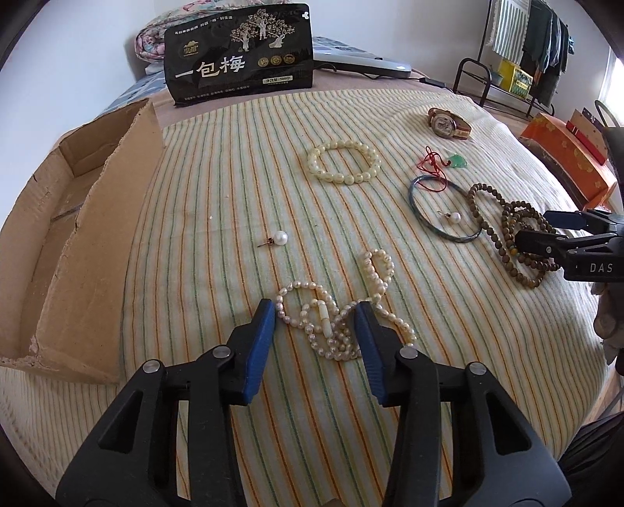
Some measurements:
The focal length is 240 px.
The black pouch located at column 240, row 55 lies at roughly 10.6 inches from the camera.
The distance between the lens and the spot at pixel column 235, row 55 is 10.6 inches.
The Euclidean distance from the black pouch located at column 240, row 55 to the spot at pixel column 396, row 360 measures 16.1 inches.
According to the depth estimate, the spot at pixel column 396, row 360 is 2.8 inches from the camera.
